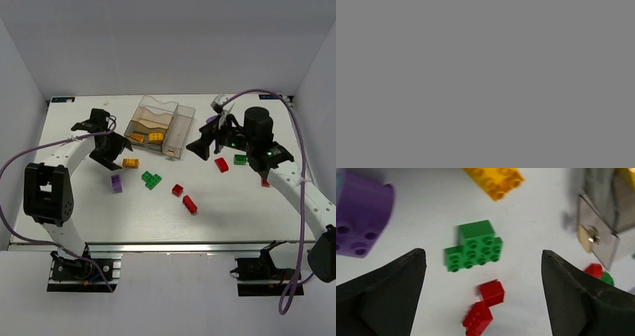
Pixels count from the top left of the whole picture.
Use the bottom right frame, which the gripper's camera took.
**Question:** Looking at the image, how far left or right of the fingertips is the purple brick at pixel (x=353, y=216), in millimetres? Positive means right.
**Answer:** -76

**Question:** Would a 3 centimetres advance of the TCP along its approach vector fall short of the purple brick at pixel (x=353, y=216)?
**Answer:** no

